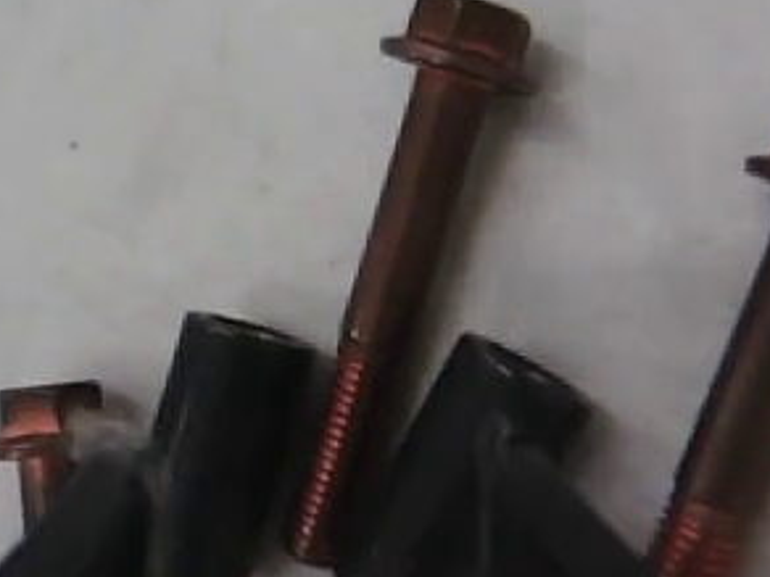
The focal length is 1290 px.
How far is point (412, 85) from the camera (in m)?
0.164
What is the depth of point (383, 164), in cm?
17.6
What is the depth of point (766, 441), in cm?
14.3
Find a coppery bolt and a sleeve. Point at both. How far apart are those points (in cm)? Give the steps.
Coppery bolt: at (407, 275), depth: about 16.3 cm
Sleeve: at (230, 454), depth: about 16.2 cm
Offset across the image: about 3.2 cm
Depth offset = 16.3 - 16.2 = 0.1 cm
Distance = sqrt(offset across the image^2 + depth offset^2) = sqrt(3.2^2 + 0.1^2) = 3.2 cm
